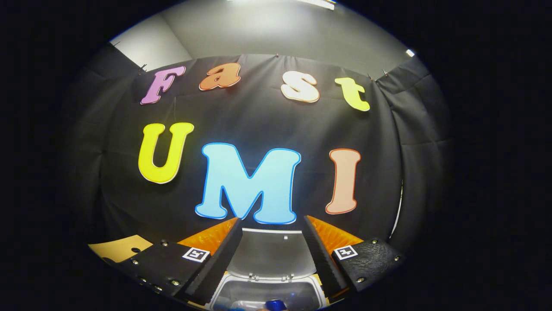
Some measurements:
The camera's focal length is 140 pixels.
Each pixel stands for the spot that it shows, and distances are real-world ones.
Query: For the log: distance between the spot at pixel [316, 230] and the spot at pixel [354, 226]? Tell me briefly.
Result: 21.0 inches
Query: For the log: distance between the spot at pixel [349, 169] and the spot at pixel [308, 106]? Tell me briefly.
Result: 14.0 inches
Query: For the log: distance between the spot at pixel [351, 230] and the spot at pixel [222, 249]? Tell me briefly.
Result: 23.6 inches
Query: Is the spot at pixel [308, 106] nearer to the point the photo was taken from than the spot at pixel [222, 249]?
Result: No.
